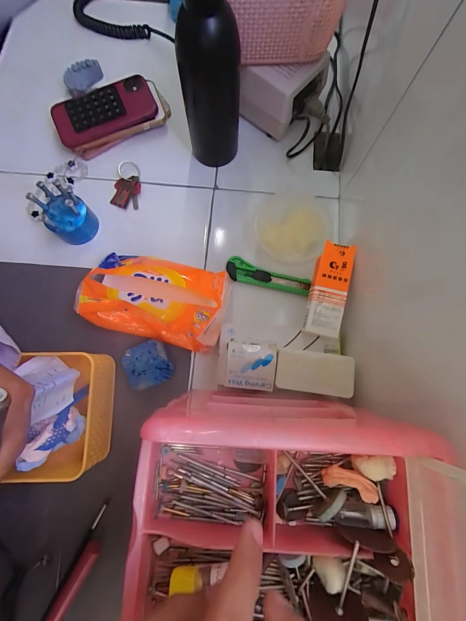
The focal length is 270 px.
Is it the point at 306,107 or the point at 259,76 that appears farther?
the point at 306,107

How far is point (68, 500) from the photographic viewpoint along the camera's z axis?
1.069 ft

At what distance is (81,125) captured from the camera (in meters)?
0.396

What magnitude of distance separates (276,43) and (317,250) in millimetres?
251

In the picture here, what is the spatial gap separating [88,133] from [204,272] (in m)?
0.284

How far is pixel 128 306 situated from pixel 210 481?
0.230 meters

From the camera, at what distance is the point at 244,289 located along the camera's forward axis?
0.388 meters

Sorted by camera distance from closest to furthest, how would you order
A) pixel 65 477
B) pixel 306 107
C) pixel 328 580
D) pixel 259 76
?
pixel 328 580 < pixel 65 477 < pixel 259 76 < pixel 306 107

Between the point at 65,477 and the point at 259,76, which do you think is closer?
the point at 65,477

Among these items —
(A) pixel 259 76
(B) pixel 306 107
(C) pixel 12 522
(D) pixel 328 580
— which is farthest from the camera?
(B) pixel 306 107

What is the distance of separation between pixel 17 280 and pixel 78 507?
1.062 ft

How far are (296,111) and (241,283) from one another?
26.9 centimetres

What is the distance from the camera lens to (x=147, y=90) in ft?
1.354

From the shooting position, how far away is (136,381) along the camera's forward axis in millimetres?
341

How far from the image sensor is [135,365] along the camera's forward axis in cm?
34.5

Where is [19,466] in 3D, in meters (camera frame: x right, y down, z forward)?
(-0.211, 0.154, 0.267)

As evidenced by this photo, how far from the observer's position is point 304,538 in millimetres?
159

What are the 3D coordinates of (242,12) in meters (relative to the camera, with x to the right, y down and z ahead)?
(0.010, -0.333, 0.303)

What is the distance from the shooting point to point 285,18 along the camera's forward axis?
0.302m

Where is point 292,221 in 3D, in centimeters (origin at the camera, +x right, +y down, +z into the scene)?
(8.6, -12.8, 39.1)

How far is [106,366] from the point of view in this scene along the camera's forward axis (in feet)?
1.071

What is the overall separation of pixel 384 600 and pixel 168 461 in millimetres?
143

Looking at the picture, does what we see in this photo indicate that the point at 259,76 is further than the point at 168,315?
Yes
